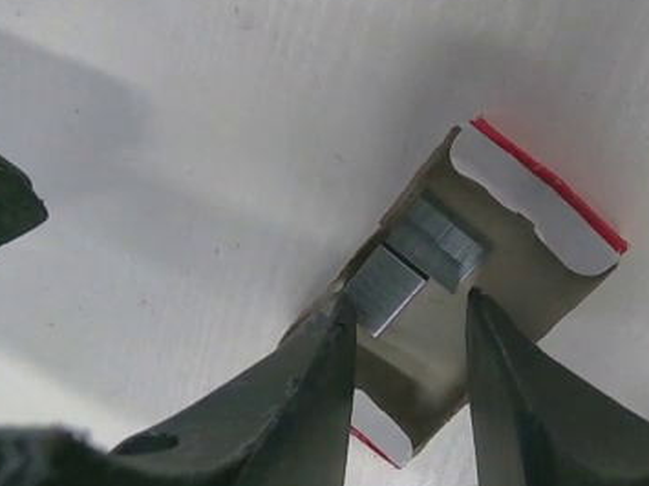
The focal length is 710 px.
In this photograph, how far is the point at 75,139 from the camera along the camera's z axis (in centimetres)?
17.4

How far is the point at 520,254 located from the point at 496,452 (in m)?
0.050

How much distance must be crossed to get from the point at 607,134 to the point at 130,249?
0.372ft

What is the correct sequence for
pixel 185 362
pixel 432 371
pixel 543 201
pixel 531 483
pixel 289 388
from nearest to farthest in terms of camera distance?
pixel 531 483 < pixel 289 388 < pixel 543 201 < pixel 432 371 < pixel 185 362

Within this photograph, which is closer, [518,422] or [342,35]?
[518,422]

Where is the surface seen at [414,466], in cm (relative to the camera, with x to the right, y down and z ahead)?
(2.1, 5.3, 16.9)

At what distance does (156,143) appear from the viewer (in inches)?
6.52

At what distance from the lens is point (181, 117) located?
0.161m

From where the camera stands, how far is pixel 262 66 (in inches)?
5.89

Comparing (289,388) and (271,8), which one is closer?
(289,388)

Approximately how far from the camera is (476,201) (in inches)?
5.38

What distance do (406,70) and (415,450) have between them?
8.1cm

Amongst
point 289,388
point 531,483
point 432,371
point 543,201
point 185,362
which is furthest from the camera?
point 185,362

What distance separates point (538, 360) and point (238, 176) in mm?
83

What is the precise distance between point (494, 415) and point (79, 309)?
0.126 metres

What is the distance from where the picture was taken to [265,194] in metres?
0.159

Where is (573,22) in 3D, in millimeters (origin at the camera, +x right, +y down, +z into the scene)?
(45, -40, 123)

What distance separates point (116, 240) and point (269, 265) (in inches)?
1.59

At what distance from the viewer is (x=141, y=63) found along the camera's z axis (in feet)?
0.525

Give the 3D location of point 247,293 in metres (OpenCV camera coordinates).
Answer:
(-0.017, 0.012, 0.170)

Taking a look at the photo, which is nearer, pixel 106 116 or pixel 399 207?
pixel 399 207

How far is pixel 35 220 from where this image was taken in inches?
5.38

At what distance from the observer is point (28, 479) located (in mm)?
35
